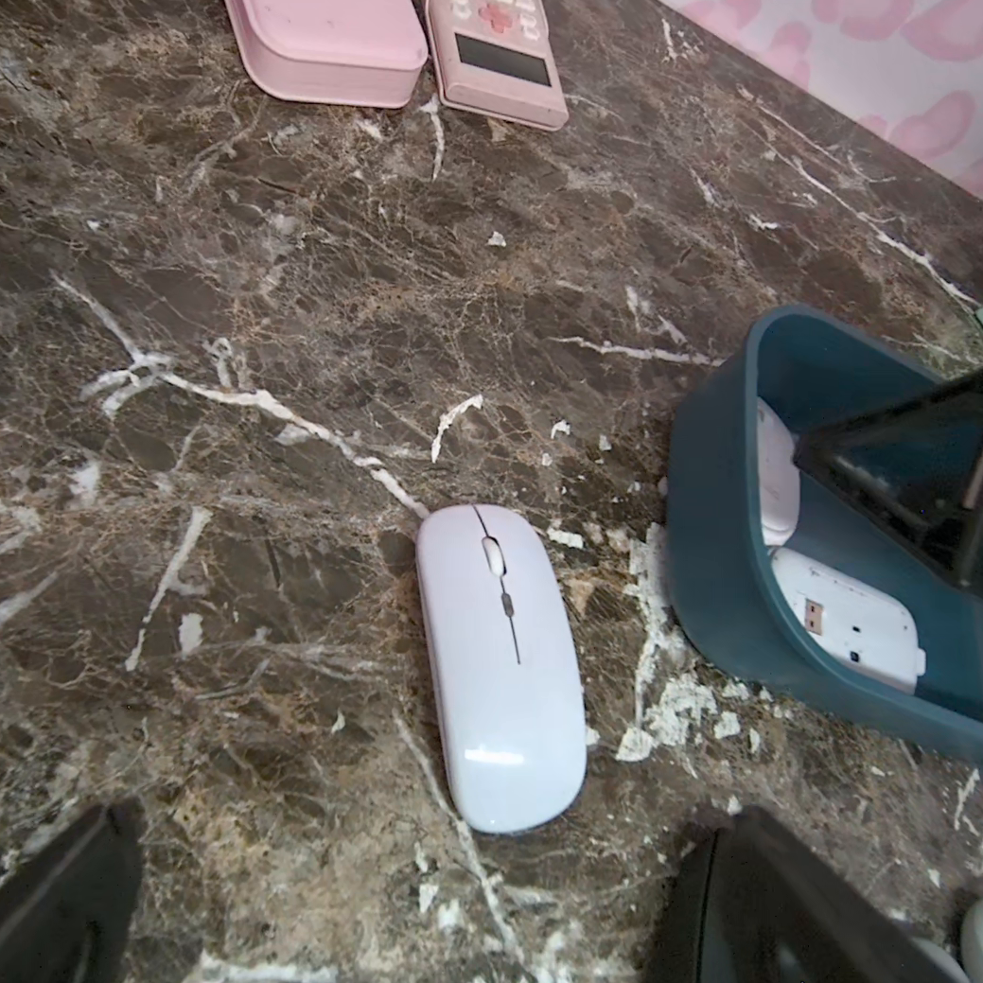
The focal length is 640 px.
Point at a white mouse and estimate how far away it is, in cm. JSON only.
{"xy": [499, 631], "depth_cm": 22.8}
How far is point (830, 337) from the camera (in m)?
0.30
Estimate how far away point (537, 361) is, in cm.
31.2
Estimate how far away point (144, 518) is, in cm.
22.1
